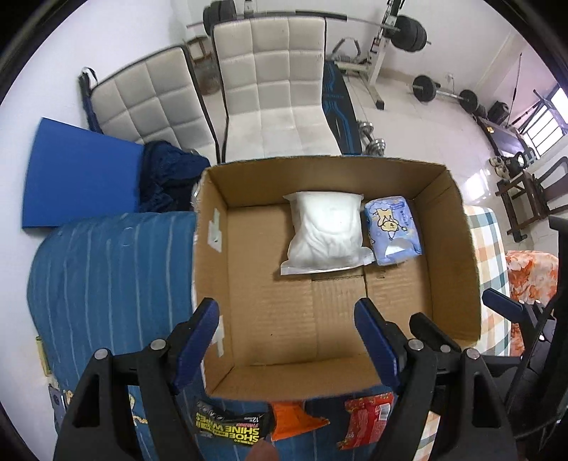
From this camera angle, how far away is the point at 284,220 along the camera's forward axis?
322 mm

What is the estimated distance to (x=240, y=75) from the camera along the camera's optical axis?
0.611 meters

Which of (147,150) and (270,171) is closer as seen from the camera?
(270,171)

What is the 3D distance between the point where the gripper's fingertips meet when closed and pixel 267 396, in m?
0.121

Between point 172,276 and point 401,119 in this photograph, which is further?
point 401,119

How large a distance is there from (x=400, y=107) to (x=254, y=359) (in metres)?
1.963

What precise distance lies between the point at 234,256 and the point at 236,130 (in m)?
0.637

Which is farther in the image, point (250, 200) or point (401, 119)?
point (401, 119)

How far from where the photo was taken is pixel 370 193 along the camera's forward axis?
0.993 ft

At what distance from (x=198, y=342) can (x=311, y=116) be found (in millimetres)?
891

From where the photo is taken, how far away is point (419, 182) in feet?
0.912

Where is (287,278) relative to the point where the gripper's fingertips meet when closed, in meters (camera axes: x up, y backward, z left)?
(-0.018, -0.171, -0.003)

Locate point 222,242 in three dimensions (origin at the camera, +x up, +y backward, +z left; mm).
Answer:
(-2, -286, 84)

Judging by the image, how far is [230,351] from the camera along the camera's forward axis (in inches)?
10.40

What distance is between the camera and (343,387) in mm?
176

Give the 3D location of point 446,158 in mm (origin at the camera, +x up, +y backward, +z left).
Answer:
(639, -1260, -1244)

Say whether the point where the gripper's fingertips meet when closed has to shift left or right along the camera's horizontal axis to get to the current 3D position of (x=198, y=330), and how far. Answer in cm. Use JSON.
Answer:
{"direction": "left", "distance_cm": 3.7}

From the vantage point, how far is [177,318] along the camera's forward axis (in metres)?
0.282

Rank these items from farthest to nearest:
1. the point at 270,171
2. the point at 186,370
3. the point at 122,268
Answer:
the point at 122,268 > the point at 270,171 > the point at 186,370

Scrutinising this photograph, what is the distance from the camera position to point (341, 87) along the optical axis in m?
1.151

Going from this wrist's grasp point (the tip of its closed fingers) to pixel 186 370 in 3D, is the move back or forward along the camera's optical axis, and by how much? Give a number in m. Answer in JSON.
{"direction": "back", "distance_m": 0.065}

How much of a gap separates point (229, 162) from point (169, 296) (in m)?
0.214

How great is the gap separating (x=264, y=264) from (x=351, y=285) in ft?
0.422

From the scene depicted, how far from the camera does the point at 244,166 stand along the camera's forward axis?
233 mm

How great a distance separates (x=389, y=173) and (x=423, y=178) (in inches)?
2.55

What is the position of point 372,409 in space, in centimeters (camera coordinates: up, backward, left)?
(-24.5, -22.7, -12.7)

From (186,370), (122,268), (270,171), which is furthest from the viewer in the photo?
(122,268)
